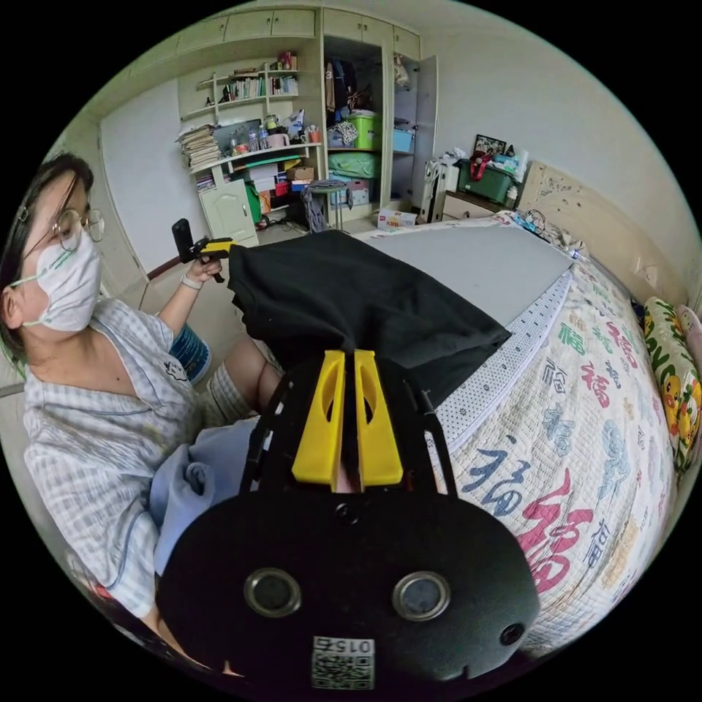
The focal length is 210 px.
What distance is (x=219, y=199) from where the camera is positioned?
1303 millimetres

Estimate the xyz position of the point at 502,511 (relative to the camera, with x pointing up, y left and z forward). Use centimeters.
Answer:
(-20.2, -19.5, 17.6)

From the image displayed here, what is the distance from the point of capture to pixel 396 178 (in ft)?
7.356

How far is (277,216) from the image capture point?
2153 millimetres

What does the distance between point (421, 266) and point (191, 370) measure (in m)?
1.114

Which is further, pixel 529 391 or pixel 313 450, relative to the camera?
pixel 529 391

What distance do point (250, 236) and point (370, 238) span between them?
1.786 metres

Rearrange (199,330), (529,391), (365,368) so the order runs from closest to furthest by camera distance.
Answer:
(365,368) → (529,391) → (199,330)

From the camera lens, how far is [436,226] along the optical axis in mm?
789

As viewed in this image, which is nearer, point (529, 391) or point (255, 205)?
point (529, 391)

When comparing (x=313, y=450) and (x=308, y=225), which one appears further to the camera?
(x=308, y=225)

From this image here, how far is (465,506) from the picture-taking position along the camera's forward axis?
0.143 feet

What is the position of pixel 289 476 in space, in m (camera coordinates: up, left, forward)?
(-0.039, 0.020, 0.058)

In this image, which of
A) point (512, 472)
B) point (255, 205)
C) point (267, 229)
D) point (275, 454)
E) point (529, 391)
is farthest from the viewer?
point (267, 229)

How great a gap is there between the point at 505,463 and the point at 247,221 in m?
2.368

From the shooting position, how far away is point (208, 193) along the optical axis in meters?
1.195

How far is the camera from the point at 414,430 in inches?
2.84

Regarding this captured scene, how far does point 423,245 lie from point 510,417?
0.554 metres

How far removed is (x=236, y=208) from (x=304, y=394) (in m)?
2.220

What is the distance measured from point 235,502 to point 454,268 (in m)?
0.613

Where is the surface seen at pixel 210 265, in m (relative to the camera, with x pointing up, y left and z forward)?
(0.218, 0.345, 0.406)

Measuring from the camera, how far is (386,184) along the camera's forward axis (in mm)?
1977

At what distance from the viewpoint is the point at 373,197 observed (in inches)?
86.20
